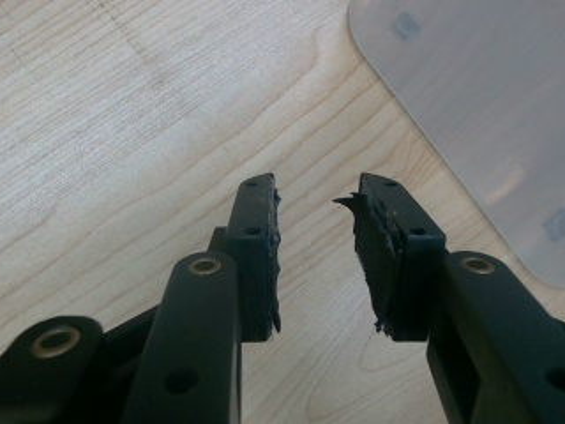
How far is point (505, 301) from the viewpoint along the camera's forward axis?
0.065 m

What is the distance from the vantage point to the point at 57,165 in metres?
0.155

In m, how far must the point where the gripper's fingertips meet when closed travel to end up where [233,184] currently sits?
0.062

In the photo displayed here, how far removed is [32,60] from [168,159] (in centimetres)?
6.8

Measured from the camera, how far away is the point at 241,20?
169 mm

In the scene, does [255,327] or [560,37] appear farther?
[560,37]

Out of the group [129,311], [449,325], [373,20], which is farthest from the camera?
[373,20]

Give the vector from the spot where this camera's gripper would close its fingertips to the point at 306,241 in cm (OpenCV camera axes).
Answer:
(-0.2, 1.0, 5.3)

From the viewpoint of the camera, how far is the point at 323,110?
17.0cm

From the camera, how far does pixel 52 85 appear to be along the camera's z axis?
0.158 meters

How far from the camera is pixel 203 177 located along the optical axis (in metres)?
0.161

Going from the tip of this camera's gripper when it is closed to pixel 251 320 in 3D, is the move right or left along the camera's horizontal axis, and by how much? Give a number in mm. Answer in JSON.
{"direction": "left", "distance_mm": 19}

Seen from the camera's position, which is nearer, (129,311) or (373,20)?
(129,311)

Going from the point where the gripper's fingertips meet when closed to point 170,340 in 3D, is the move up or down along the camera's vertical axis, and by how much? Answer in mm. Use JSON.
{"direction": "down", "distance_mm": 17}

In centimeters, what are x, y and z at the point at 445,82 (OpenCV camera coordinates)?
(7.6, -6.1, 17.7)

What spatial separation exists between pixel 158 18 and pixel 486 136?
0.157 m

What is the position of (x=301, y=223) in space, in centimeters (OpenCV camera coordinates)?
(0.8, 0.5, 16.4)

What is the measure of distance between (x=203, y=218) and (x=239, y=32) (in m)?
0.083

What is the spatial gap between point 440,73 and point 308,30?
65 millimetres

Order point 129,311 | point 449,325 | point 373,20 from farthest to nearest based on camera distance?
point 373,20, point 129,311, point 449,325

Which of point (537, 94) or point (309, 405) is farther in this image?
point (537, 94)

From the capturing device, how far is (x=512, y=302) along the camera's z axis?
0.064 metres

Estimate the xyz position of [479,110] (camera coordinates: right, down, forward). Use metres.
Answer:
(0.093, -0.048, 0.178)

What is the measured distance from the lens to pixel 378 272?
9.1cm

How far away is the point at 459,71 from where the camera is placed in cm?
17.8

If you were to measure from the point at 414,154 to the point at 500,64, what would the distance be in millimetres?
64

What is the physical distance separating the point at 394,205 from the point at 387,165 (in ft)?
0.277
